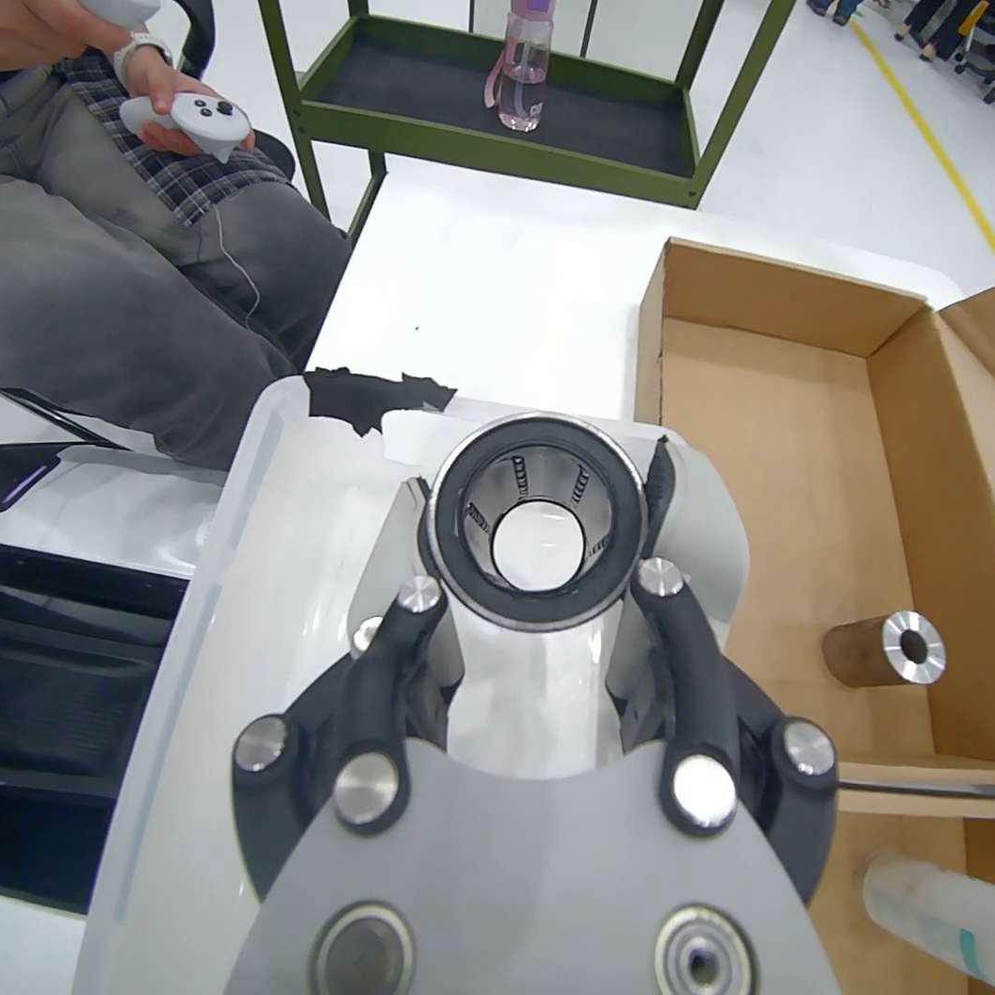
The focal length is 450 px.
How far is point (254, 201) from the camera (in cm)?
44.4
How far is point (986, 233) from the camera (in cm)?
167.6
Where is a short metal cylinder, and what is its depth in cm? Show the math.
Position in the image: (887, 649)
Endpoints: (822, 651), (945, 646)
Size in pixels = √((945 − 822)² + (651 − 646)²) = 123 px
True size ≈ 6.4 cm
Distance = focal length × true size / size in pixels = 450 × 6.4 / 123 = 23.4 cm
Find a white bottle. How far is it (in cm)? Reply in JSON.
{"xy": [967, 927], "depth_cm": 16.2}
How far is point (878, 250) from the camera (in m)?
1.476
